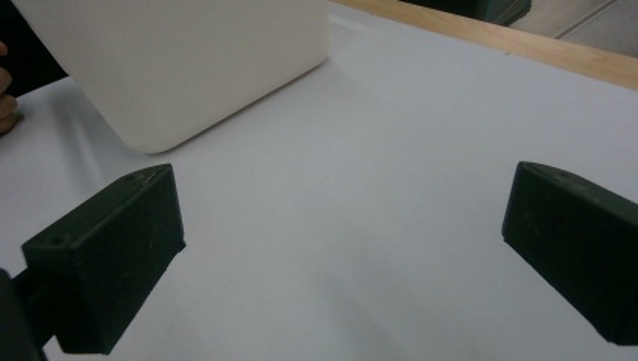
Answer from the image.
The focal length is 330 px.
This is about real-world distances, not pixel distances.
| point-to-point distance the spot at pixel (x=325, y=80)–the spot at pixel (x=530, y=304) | 27 cm. |
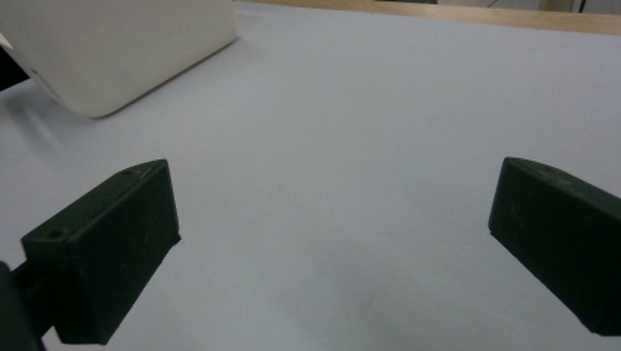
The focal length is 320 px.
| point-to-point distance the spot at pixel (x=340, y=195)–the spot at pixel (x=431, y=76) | 16 cm. |
